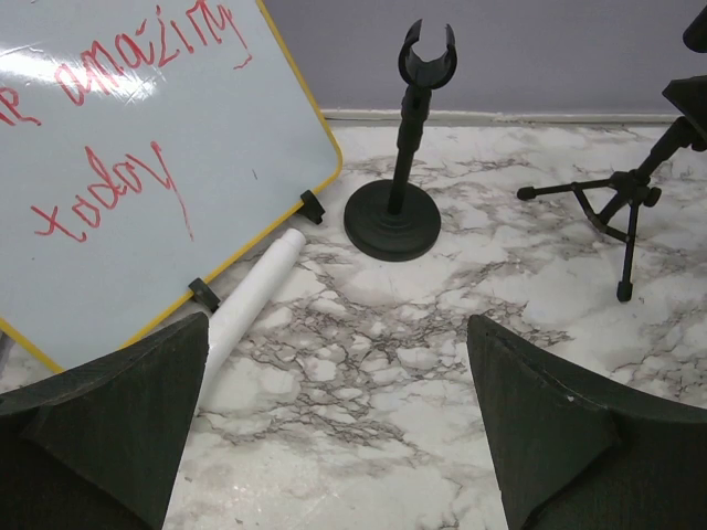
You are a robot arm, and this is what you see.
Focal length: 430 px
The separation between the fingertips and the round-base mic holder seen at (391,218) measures 34.9 centimeters.
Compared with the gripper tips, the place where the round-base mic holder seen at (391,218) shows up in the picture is higher.
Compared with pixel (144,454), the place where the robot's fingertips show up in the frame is higher.
